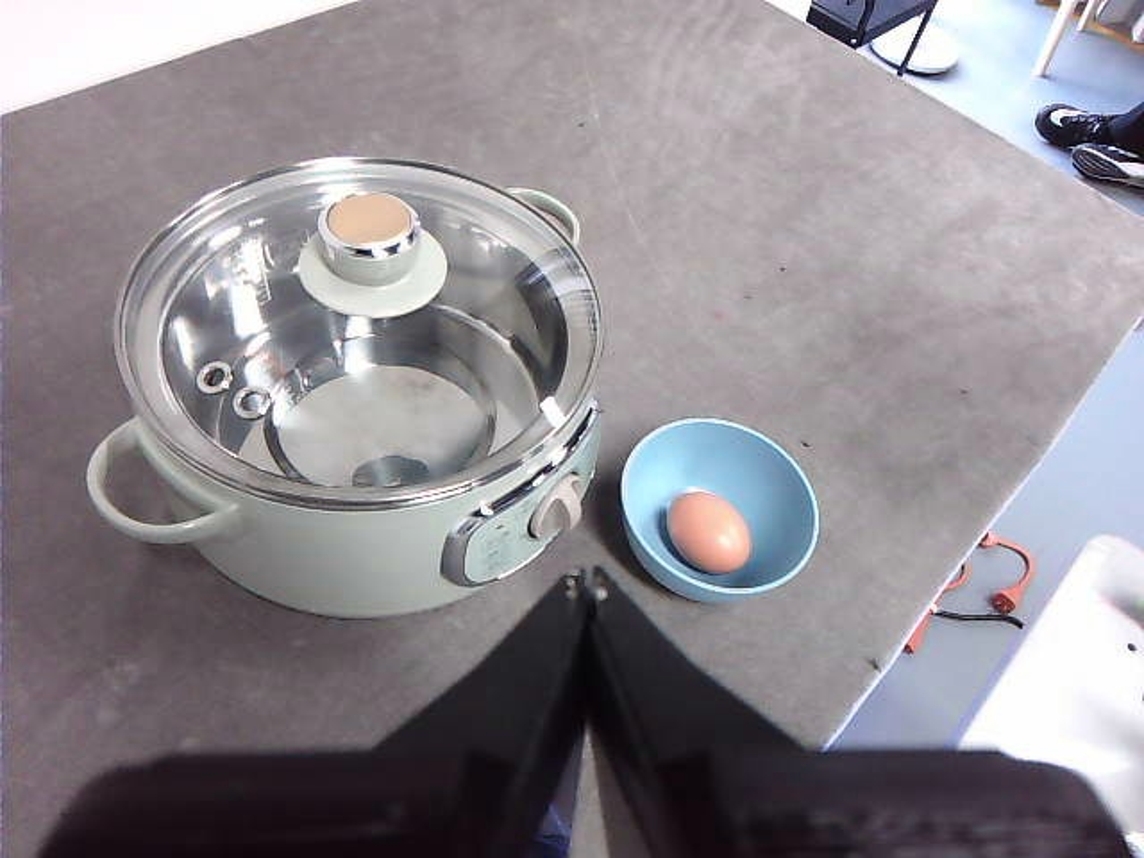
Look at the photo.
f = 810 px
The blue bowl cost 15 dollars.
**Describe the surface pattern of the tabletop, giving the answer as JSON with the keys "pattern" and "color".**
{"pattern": "mottled", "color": "grey"}

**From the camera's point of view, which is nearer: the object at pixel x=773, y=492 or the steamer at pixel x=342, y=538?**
the steamer

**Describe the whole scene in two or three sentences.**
A pale green electric pot with a clear glass lid sits on a grey tabletop, next to a small blue bowl holding a brown egg. The dark jaws of a gripper reach in from the bottom edge. Beyond the table, a blue-grey floor is visible with an orange cable and someone's dark shoes.

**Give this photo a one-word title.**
Cooking

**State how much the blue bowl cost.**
15 dollars

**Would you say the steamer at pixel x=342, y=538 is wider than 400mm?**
no

